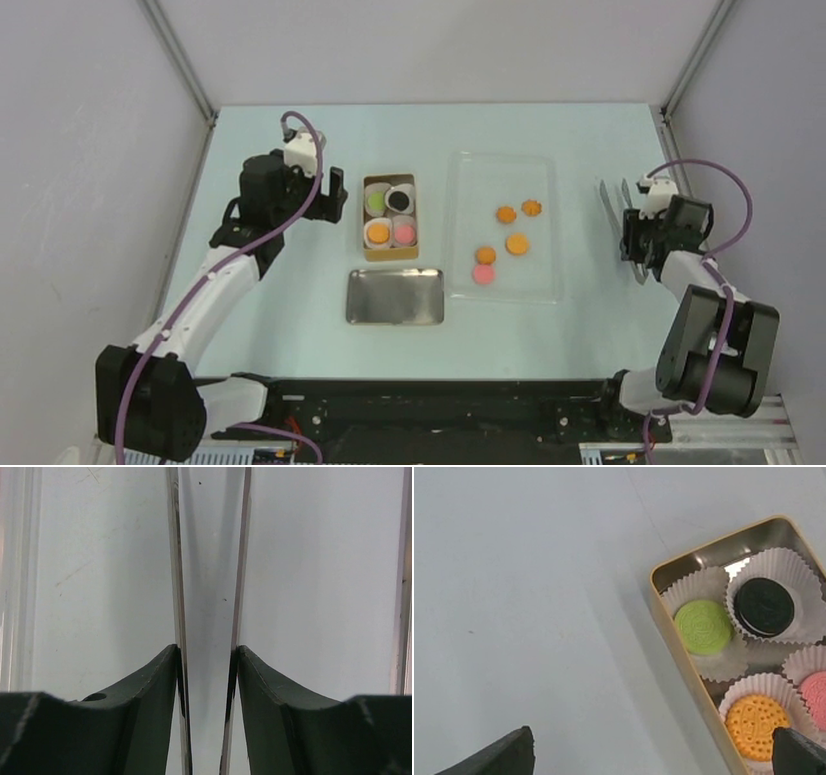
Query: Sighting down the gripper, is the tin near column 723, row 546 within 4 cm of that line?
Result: Nope
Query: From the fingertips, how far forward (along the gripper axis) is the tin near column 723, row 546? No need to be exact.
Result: Close to 22 cm.
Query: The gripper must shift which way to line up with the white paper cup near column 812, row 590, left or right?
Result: I'm going with right.
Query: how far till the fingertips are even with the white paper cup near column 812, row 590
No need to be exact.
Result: 19 cm from the fingertips.
